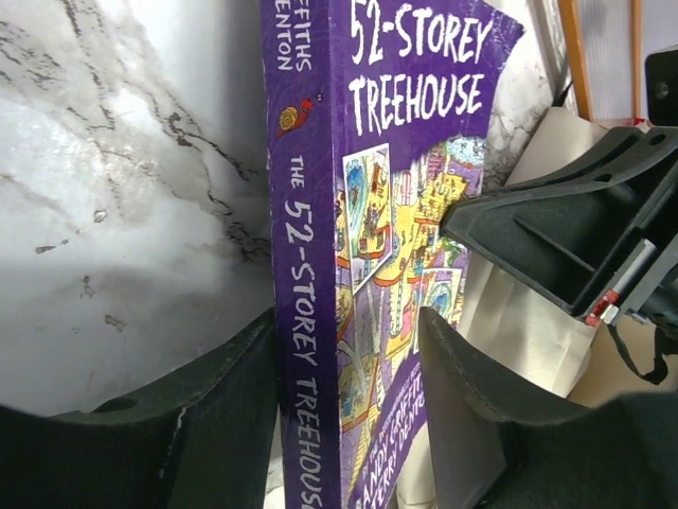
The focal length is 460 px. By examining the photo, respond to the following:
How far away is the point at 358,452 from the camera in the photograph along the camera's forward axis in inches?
5.86

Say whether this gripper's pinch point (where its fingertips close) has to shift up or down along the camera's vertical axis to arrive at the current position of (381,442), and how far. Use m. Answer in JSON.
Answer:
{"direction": "down", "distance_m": 0.051}

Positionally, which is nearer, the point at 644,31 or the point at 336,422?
the point at 336,422

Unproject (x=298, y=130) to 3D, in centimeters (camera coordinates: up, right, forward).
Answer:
(3.1, -1.0, 11.6)

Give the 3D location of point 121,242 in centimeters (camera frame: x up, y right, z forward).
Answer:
(0.3, -5.5, 12.1)

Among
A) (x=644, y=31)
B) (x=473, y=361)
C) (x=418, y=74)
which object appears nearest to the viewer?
(x=473, y=361)

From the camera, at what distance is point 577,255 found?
21.3cm

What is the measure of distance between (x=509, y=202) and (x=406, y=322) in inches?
3.02

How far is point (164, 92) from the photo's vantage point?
121 millimetres

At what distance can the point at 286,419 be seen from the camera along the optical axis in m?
0.133

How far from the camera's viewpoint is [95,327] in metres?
0.120

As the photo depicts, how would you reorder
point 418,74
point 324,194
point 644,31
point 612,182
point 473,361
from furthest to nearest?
point 644,31 > point 612,182 > point 418,74 > point 324,194 > point 473,361

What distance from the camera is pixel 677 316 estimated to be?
23.1 centimetres

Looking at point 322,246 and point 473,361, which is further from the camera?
point 322,246

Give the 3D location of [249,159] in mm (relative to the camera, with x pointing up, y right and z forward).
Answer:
(29, -27, 145)

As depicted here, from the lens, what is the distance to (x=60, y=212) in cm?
10.9

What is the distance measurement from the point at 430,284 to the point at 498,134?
0.148 meters

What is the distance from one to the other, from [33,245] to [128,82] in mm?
44

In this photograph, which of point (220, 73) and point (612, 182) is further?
point (612, 182)

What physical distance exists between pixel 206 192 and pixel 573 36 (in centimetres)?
29.1

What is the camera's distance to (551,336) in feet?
0.939

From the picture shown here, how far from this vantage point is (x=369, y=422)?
0.511ft

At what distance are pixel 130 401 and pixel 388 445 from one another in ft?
0.412

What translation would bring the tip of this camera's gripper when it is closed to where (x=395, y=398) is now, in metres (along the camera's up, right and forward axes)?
(-0.037, 0.019, 0.033)

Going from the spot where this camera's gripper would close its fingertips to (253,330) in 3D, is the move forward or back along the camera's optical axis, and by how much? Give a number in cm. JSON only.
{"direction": "back", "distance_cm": 2.9}

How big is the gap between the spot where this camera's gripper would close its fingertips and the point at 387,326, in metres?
0.019

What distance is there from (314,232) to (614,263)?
0.163 m
